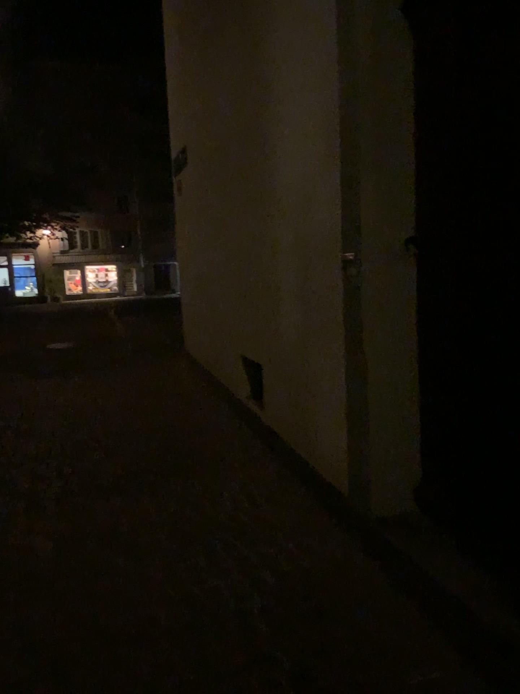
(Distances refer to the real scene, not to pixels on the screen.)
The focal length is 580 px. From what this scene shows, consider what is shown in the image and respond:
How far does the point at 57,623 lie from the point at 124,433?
7.69 feet

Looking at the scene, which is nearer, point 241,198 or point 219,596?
point 219,596

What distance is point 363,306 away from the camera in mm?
2635

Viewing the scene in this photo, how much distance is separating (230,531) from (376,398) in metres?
1.05

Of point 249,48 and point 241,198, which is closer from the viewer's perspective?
point 249,48

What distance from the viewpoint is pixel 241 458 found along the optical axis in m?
4.00

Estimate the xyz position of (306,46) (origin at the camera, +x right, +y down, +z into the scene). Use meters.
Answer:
(0.24, -1.49, 2.93)

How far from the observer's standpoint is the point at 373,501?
9.12 ft

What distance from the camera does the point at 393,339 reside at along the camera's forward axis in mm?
2668

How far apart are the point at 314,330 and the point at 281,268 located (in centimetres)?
63

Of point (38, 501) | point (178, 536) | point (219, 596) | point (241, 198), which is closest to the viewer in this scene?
point (219, 596)

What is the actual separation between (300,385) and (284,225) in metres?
0.99

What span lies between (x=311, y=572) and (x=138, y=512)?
113 cm

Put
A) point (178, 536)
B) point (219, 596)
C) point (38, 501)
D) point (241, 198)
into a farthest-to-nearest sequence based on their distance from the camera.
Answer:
point (241, 198) → point (38, 501) → point (178, 536) → point (219, 596)

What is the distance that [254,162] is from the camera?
4.04m

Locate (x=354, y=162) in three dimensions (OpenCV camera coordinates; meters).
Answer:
(0.42, -0.78, 2.53)

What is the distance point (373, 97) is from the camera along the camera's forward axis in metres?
2.48

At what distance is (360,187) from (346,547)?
5.55ft

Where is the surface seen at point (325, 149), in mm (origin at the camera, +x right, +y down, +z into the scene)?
(325, -933, 2828)

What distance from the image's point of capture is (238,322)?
15.5ft

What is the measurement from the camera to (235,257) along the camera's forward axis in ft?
15.3

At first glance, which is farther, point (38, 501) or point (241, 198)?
point (241, 198)

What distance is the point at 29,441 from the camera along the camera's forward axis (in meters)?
4.61
